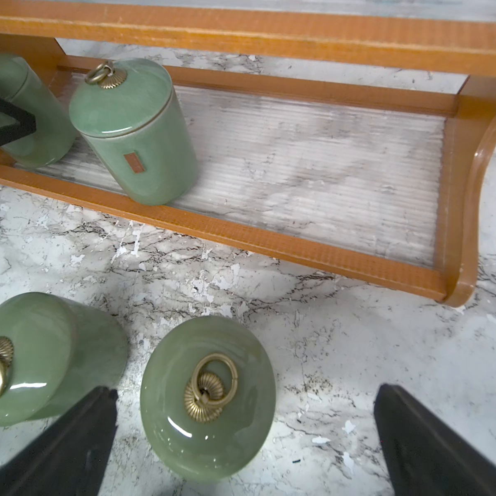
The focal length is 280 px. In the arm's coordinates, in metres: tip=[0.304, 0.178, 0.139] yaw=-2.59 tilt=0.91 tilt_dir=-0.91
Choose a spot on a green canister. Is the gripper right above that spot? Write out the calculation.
Green canister: pixel (209, 400)
Spot straight below the gripper: (253, 398)
Offset right in the image ≈ -0.020 m
Offset up in the image ≈ 0.000 m
Image right, in the arm's axes = (cos(yaw), sin(yaw)) = (cos(-2.59), sin(-2.59)) = (-0.852, -0.524)
Image up, in the arm's axes = (-sin(yaw), cos(yaw)) = (0.524, -0.852)
Move = offset right × image right + offset up × image up = -0.020 × (-0.852, -0.524) + 0.000 × (0.524, -0.852) = (0.017, 0.010) m
Goal = tip + move = (0.304, 0.178) + (0.017, 0.010) = (0.321, 0.188) m
Length of the move = √(0.017² + 0.010²) = 0.01972 m
Lined up (within 0.02 m)? 0.01972 < 0.02, so yes
